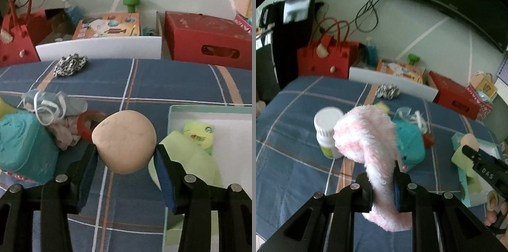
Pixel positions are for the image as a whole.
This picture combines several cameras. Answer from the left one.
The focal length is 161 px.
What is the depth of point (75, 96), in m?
0.317
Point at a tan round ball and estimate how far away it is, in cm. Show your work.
Pixel: (124, 141)
Opposite edges: (112, 114), (140, 168)
Size in the image = √((140 − 112)² + (168 − 114)²) = 61 px
Actual size ≈ 4.7 cm
Depth = focal length × actual size ÷ size in the image = 161 × 4.7 ÷ 61 = 12.4 cm
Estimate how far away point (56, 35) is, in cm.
52.2
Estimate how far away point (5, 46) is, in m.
0.479
